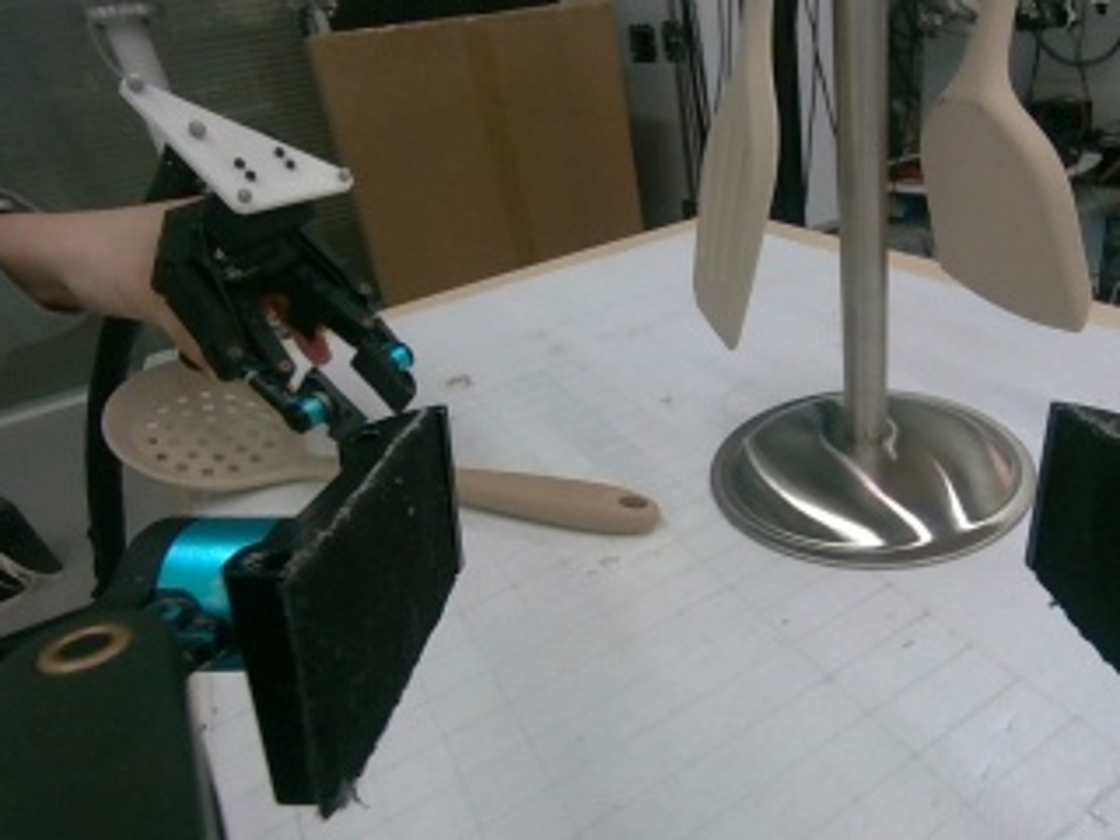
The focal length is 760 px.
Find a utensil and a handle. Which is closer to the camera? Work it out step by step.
Utensil: pixel (1002, 204), depth ≈ 30.5 cm
Handle: pixel (568, 502), depth ≈ 35.1 cm
Depths: 30.5 < 35.1
Closer: utensil
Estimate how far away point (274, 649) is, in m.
0.063
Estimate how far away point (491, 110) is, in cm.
188.2
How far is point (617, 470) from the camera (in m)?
0.395
